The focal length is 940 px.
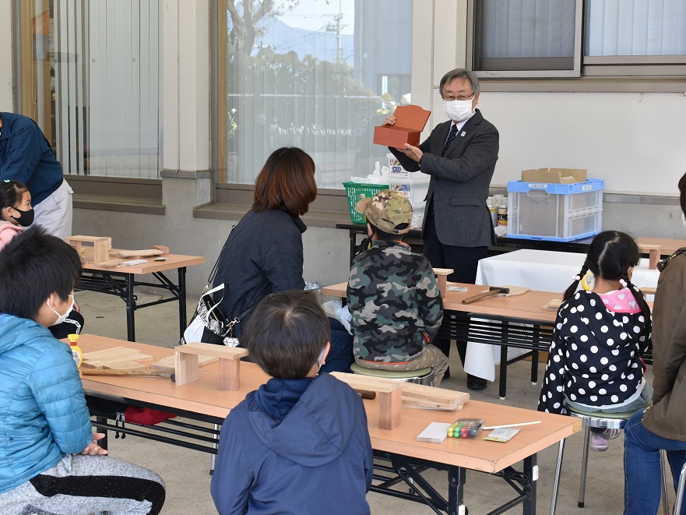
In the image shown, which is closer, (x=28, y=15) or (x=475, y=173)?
(x=475, y=173)

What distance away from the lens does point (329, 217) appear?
709 centimetres

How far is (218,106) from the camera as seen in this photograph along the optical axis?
308 inches

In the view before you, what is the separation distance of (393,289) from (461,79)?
1756 mm

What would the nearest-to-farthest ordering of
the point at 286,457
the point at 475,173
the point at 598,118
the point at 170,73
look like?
the point at 286,457, the point at 475,173, the point at 598,118, the point at 170,73

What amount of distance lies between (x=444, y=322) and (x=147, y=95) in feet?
16.0

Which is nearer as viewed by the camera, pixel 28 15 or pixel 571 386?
pixel 571 386

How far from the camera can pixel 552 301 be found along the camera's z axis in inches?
156

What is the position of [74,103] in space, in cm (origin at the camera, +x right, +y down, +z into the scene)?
(-252, -144, 876)

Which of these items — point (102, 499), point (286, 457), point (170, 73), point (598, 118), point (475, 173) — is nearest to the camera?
point (286, 457)

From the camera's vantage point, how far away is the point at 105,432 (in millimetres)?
3945

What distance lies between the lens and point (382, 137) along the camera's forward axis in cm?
504

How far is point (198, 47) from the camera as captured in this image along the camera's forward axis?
24.9ft

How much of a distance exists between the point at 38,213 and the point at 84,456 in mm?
3530

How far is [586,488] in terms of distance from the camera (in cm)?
373

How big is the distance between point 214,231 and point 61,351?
5.19m

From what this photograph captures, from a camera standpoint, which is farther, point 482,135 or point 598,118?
point 598,118

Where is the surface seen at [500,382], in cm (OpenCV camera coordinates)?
(82, 65, 489)

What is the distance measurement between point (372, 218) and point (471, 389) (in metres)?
1.71

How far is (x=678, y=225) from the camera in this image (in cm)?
569

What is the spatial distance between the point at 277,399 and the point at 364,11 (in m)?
5.52

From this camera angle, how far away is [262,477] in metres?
2.00

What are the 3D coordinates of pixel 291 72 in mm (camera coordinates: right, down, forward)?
(-415, -1497, 7552)
